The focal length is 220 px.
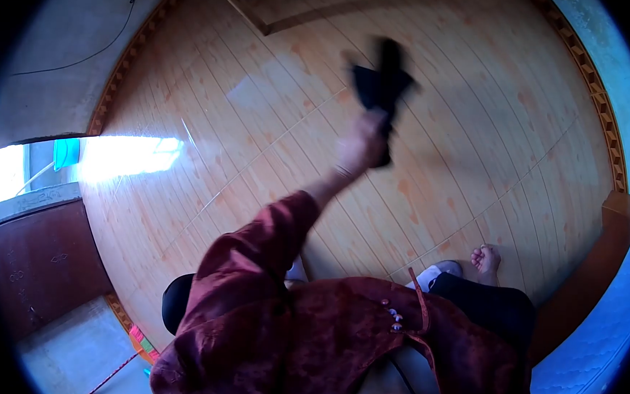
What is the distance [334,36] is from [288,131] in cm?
31.9

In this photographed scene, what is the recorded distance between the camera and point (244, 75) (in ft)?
1.992

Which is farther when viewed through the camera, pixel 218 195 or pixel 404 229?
pixel 218 195

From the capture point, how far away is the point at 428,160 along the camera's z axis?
523 mm

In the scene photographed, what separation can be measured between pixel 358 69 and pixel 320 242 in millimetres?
460

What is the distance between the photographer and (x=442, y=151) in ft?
1.674

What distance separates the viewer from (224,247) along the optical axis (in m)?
0.292

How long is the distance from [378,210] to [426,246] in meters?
0.181

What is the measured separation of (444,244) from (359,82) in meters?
0.485

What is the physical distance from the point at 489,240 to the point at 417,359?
1.696ft

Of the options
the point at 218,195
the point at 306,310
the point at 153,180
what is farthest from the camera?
the point at 153,180

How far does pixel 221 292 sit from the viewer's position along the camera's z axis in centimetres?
22.2

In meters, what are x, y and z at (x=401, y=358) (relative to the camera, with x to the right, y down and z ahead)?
(0.099, 0.190, 0.195)

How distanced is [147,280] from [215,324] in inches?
45.95

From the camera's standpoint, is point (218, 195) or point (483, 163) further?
point (218, 195)

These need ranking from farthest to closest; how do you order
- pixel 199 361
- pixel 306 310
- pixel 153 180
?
pixel 153 180, pixel 306 310, pixel 199 361

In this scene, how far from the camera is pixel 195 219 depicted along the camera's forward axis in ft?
2.414

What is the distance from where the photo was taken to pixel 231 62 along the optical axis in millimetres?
608

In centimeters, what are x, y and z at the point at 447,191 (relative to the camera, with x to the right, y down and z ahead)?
(35.5, -1.5, 52.5)

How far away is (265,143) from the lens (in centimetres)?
62.4

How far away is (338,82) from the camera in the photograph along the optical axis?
1.776 feet

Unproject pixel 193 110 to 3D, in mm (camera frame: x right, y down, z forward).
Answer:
(-438, -309, 669)

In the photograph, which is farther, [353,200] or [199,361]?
[353,200]
